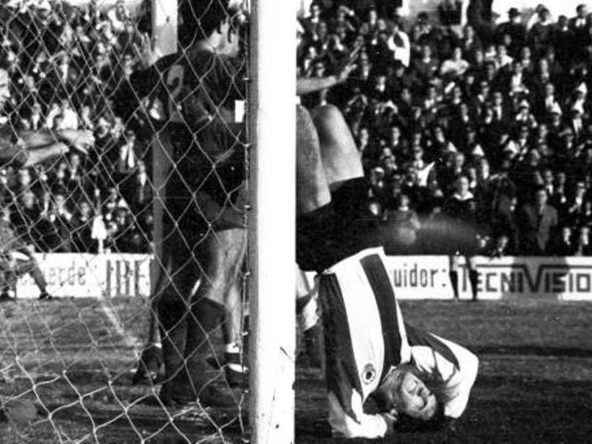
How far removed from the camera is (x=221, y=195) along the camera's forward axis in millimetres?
6514

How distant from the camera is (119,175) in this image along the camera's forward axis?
930cm

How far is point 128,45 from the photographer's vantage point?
24.7ft

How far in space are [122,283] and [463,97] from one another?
9646 millimetres

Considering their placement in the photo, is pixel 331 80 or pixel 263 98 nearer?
pixel 263 98

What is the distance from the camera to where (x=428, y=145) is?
1843 centimetres

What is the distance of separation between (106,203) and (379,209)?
860 centimetres

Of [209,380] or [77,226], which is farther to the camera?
[77,226]

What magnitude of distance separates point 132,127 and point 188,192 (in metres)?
4.09

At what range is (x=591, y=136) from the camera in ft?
61.3

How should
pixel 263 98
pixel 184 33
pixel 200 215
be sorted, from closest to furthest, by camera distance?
1. pixel 263 98
2. pixel 200 215
3. pixel 184 33

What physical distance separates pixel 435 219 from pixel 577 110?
2.35 m

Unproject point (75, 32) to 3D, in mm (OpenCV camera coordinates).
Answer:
(-1041, -894, 6734)

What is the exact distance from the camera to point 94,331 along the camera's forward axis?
9800mm

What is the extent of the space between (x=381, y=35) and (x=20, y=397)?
1358cm

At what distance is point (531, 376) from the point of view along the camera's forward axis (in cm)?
830

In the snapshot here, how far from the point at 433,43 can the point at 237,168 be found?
48.0ft

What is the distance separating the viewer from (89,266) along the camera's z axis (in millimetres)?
7837

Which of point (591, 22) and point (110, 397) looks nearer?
point (110, 397)

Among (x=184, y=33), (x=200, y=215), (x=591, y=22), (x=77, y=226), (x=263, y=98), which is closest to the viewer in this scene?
(x=263, y=98)

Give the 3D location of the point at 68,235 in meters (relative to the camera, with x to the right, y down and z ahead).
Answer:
(-1.37, 0.08, 8.57)

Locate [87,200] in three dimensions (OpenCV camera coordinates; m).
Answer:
(-1.31, -0.14, 8.96)

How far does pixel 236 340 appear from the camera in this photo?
7.25m
